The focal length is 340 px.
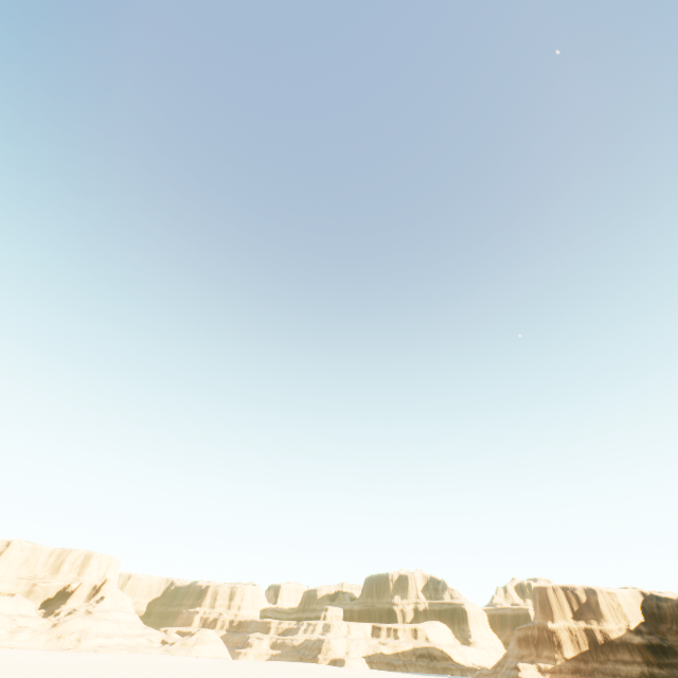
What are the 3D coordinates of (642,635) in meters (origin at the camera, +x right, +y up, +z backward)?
(52.91, -51.61, -59.09)

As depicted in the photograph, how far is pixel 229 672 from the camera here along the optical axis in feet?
173

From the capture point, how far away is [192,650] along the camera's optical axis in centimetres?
7438

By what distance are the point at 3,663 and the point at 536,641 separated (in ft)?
273

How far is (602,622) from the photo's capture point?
61.4 meters

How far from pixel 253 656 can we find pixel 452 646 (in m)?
46.2

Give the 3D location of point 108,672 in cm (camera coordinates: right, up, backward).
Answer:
(-2870, -4149, -4222)

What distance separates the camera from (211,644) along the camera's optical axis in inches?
3051

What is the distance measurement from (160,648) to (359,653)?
43959 mm

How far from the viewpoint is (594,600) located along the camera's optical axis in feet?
211

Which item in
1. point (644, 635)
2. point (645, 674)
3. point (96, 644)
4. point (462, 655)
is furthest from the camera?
point (462, 655)

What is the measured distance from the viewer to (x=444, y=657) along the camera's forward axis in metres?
72.6

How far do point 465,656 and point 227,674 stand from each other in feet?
189

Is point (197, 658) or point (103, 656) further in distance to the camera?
point (197, 658)

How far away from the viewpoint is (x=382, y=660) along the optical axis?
234 ft

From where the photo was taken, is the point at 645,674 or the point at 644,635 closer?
the point at 645,674

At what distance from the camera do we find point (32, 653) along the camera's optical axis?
2192 inches

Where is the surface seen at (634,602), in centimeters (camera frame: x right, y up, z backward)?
(5614, -5009, -6450)

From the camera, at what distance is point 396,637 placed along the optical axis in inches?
3123

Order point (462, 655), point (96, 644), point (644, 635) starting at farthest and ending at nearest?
point (462, 655)
point (96, 644)
point (644, 635)

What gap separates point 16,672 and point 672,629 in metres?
98.6

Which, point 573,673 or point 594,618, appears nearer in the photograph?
point 573,673

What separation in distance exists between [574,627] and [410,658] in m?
33.8
